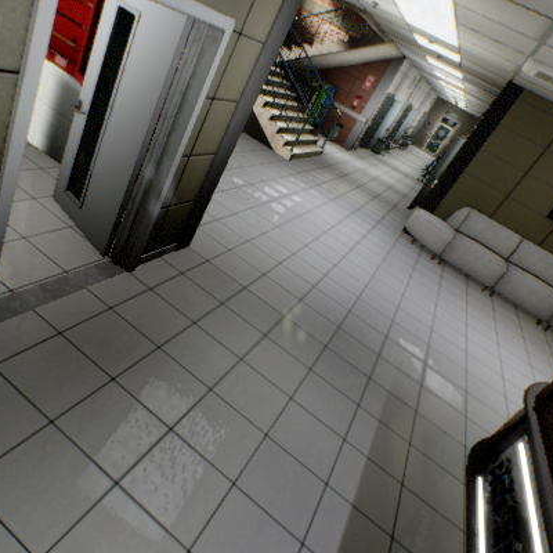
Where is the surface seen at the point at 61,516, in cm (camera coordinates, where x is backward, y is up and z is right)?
(-204, -114, -103)

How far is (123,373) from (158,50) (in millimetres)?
2314

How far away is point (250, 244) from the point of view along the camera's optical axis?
554cm

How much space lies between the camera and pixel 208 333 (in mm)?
3689

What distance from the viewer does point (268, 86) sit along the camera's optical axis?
11.1m

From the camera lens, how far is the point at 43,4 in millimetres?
1707

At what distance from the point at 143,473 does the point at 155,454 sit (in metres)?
0.15

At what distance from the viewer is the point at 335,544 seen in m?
2.70

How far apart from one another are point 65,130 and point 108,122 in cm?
150

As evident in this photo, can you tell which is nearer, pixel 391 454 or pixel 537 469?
pixel 537 469

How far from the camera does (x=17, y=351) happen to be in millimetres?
2618

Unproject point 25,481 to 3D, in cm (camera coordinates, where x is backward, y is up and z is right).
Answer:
(-208, -100, -123)

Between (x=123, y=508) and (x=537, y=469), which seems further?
(x=537, y=469)

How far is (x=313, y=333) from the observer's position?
452 cm

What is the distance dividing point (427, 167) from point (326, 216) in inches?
450

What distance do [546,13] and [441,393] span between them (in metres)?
3.57

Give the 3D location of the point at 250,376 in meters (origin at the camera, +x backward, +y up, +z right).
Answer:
(-3.52, -0.79, -0.22)

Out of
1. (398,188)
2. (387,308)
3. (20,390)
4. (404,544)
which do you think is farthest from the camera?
(398,188)

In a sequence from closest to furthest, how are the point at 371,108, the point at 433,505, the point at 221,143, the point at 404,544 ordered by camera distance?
1. the point at 404,544
2. the point at 433,505
3. the point at 221,143
4. the point at 371,108

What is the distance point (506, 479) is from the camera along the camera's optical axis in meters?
3.25

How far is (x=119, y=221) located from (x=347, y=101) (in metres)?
13.2

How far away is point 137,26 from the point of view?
3201 millimetres

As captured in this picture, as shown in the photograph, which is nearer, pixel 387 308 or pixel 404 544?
pixel 404 544
